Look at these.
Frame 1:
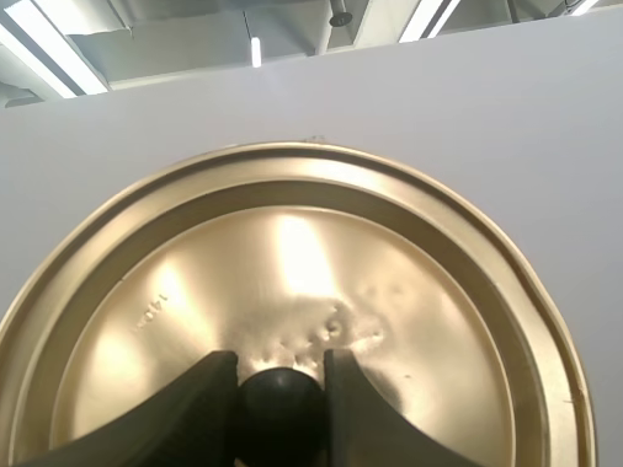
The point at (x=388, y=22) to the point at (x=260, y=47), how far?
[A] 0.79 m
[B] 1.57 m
A
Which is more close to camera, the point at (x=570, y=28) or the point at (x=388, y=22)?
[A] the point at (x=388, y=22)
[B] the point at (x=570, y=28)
B
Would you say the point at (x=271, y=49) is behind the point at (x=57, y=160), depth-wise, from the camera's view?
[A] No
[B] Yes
B
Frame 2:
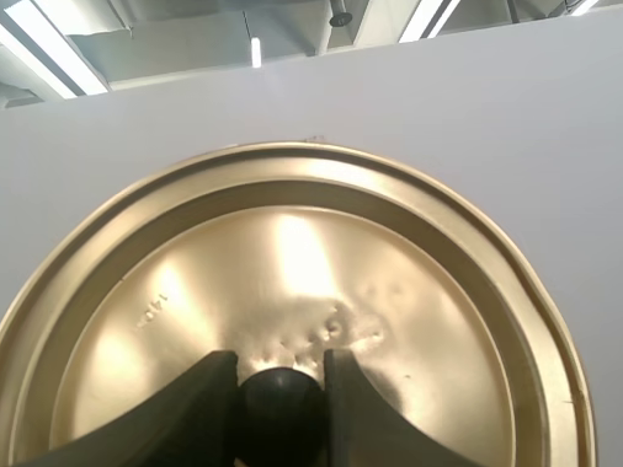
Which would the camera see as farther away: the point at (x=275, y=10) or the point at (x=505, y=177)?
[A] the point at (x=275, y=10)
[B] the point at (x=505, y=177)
A
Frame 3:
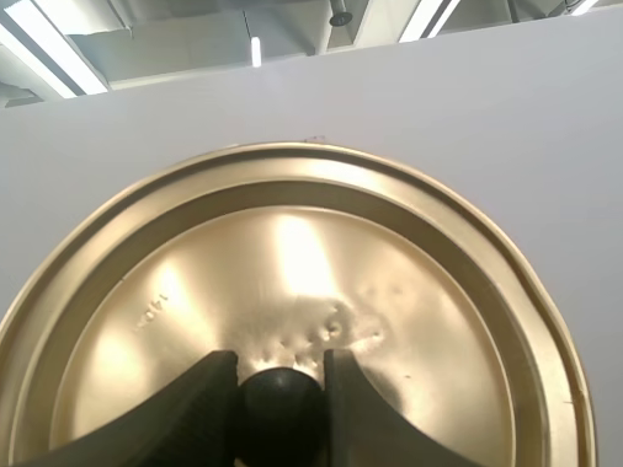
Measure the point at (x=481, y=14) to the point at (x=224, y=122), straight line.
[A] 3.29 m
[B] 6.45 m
A
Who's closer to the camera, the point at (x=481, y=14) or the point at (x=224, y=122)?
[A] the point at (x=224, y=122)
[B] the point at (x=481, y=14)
A
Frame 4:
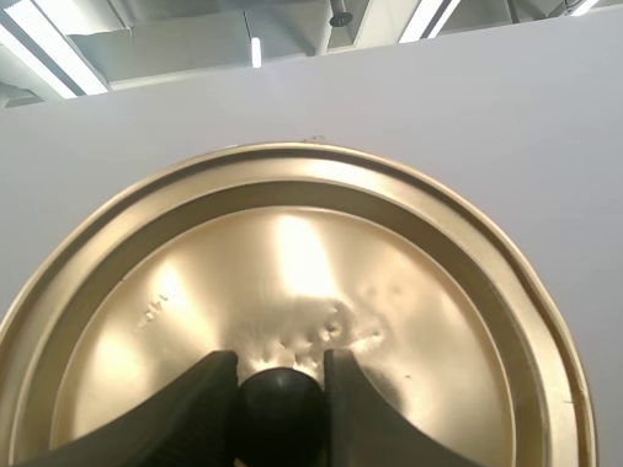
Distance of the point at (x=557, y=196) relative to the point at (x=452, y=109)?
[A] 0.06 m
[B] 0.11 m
B
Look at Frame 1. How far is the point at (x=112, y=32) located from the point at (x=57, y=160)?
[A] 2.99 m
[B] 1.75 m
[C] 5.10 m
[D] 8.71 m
A
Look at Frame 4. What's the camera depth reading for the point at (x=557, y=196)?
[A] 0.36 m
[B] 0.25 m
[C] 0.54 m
A
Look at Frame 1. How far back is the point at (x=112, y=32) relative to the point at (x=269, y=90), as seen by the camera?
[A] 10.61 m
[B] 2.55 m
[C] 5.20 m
B
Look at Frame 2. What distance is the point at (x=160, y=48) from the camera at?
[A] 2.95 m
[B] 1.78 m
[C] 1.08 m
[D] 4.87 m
A
